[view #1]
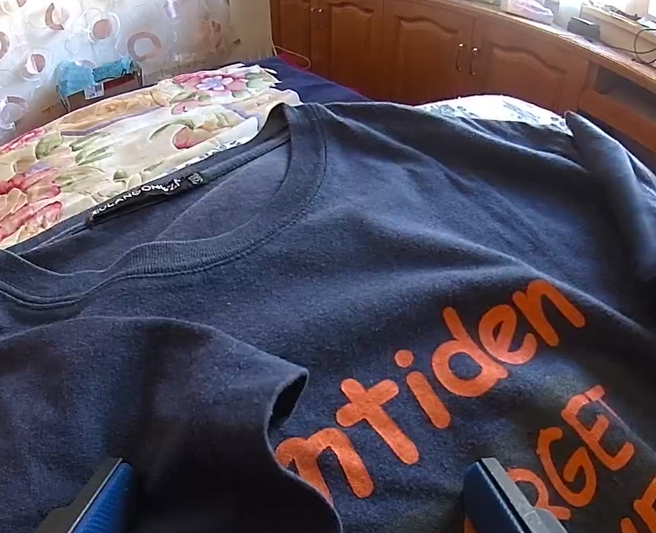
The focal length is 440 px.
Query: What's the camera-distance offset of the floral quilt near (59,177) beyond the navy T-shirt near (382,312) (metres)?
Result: 0.630 m.
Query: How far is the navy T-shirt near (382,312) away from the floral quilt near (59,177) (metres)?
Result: 0.868 m.
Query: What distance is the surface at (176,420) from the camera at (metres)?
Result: 0.098 m.
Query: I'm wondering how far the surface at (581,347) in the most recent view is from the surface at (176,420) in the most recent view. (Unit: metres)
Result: 0.136 m.
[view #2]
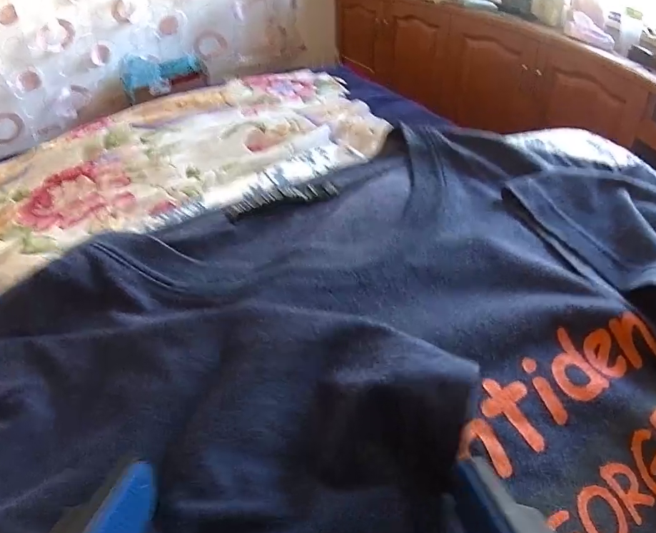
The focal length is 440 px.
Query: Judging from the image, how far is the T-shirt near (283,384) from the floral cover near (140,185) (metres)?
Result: 0.772 m.
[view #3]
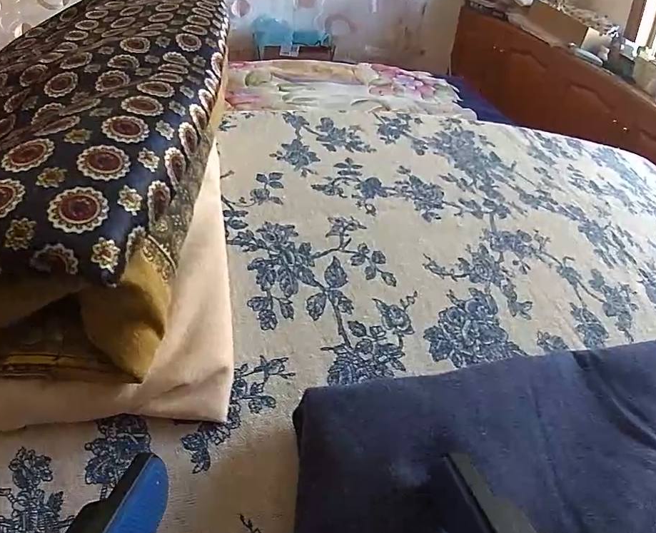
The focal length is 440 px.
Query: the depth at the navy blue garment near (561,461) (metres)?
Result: 0.123 m.
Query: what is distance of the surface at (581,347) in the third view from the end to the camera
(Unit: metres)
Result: 0.140 m.
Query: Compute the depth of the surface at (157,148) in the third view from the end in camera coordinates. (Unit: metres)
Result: 0.844 m.
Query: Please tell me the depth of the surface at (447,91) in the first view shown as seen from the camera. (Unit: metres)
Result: 1.391 m.
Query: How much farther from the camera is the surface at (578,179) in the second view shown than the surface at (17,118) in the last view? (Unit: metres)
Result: 0.099 m.
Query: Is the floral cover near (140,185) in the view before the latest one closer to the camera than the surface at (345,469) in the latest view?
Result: No.
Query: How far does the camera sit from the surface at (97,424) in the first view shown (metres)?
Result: 0.104 m.
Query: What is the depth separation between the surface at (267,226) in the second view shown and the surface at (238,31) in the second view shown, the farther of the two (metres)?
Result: 1.506 m.
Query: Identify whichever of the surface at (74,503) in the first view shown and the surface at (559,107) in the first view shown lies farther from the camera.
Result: The surface at (559,107) in the first view shown.
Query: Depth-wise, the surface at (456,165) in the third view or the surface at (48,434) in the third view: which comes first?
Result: The surface at (48,434) in the third view.
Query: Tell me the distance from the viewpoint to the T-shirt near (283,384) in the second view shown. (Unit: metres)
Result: 0.129 m.
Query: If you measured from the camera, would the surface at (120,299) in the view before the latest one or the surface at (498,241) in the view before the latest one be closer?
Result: The surface at (120,299) in the view before the latest one.
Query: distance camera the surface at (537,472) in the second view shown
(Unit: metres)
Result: 0.119 m.
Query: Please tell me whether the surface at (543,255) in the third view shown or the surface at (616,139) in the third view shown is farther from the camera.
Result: The surface at (616,139) in the third view shown.
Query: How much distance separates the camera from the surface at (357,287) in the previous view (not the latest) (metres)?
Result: 0.176 m.
